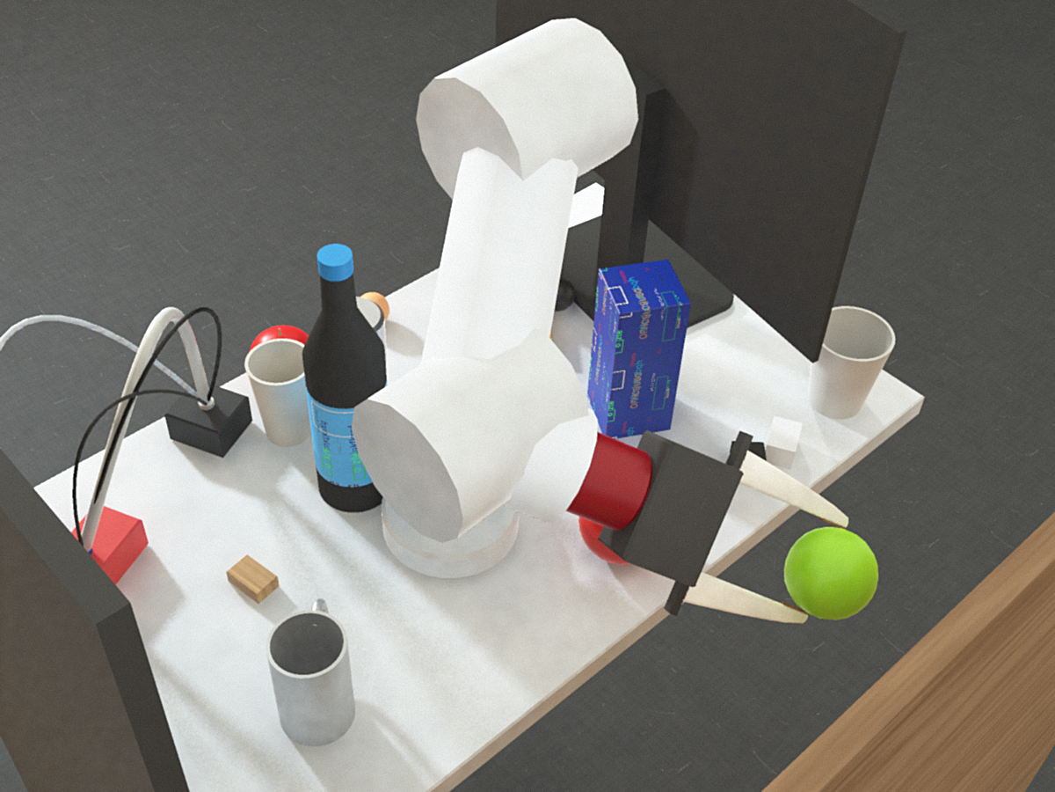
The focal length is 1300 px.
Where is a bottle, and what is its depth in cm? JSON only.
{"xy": [341, 383], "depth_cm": 117.0}
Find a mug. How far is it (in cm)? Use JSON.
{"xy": [316, 695], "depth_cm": 106.2}
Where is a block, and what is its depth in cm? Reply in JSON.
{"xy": [782, 442], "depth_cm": 135.0}
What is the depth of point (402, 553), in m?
1.243
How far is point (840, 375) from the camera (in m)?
1.358
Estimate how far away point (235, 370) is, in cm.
243.2
